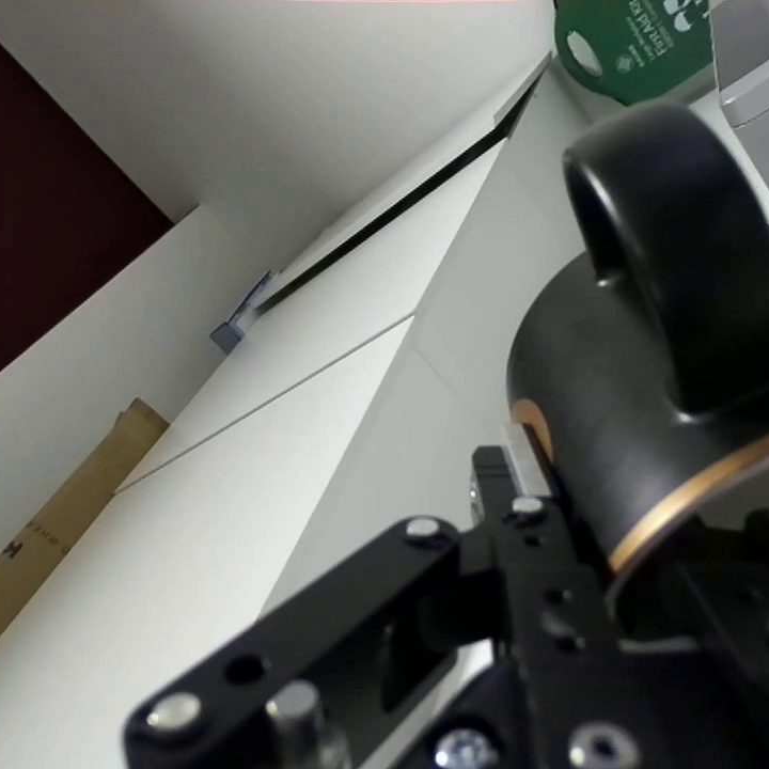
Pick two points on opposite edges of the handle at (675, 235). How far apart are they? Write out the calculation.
Real size ≈ 4.9 cm
Endpoints: (620, 116), (748, 393)
Apparent size = sqrt((748 - 620)^2 + (393 - 116)^2) = 305 px
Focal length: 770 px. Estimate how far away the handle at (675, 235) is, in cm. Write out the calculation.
Distance from the camera = focal length * real size / apparent size = 770 * 4.9 / 305 = 12.4 cm
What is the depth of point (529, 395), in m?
0.161
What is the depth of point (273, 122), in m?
1.637
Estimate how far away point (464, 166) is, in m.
1.208
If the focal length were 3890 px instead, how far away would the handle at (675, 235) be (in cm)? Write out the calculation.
Distance from the camera = focal length * real size / apparent size = 3890 * 4.9 / 305 = 62.5 cm
